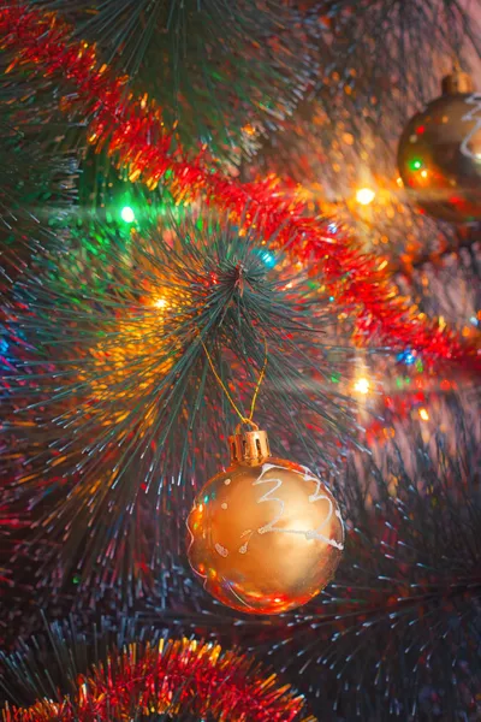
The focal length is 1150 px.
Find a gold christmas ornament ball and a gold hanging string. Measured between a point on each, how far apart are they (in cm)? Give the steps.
Gold christmas ornament ball: pixel (265, 532), depth ≈ 42.6 cm
Gold hanging string: pixel (227, 392), depth ≈ 45.5 cm
Gap across the image ≈ 5.3 cm
Depth gap = 45.5 - 42.6 = 2.9 cm
Total distance = √(gap across the image² + depth gap²) = √(5.3² + 2.9²) = 6.0 cm
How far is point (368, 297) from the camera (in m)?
0.560
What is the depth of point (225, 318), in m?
0.475
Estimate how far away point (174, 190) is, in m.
0.542
